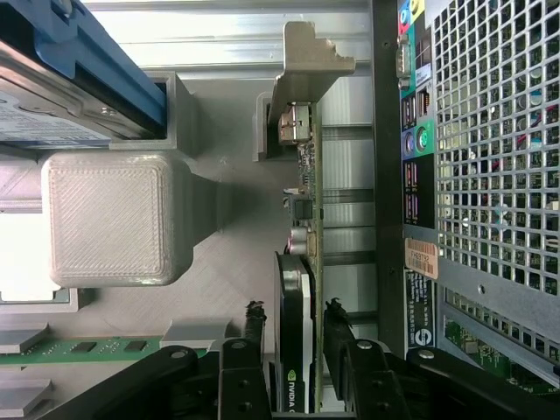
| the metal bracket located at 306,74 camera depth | 3.7 inches |
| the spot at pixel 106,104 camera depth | 4.6 inches |
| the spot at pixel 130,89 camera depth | 5.1 inches |
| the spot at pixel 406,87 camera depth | 7.4 inches |
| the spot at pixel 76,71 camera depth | 3.7 inches |
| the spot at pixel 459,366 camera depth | 3.8 inches |
